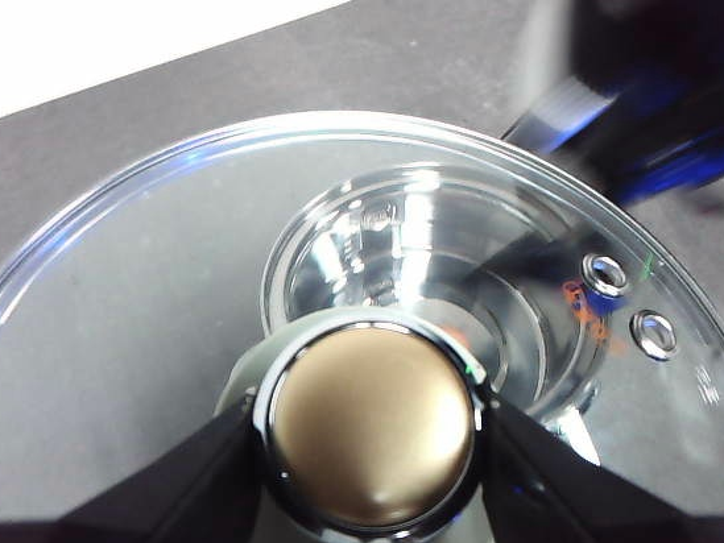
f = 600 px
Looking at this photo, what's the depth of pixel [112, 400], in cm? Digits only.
50.4
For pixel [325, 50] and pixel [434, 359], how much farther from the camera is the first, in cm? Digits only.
69.7
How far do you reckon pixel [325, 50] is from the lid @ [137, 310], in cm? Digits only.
43.5
